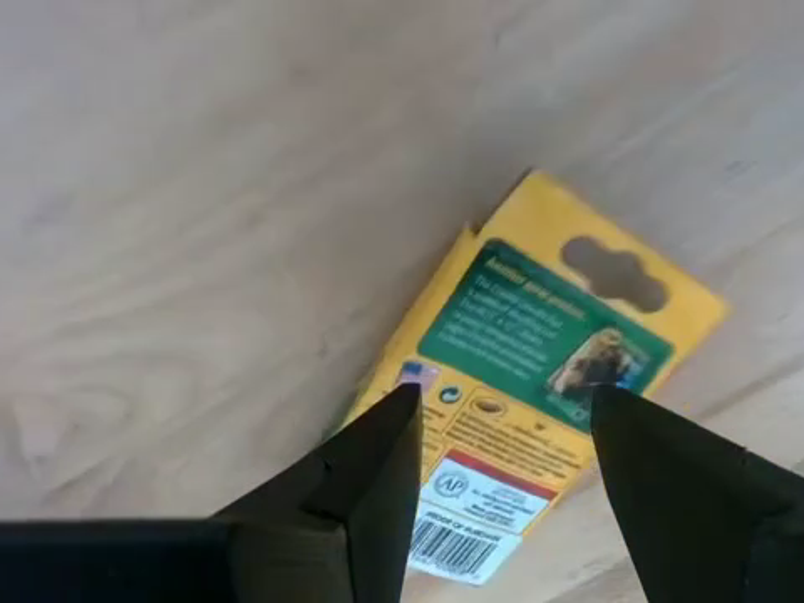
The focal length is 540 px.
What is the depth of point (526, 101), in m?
0.12
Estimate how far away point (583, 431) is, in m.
0.15
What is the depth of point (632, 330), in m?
0.14
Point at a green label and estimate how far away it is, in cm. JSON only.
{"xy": [540, 319], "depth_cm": 13.0}
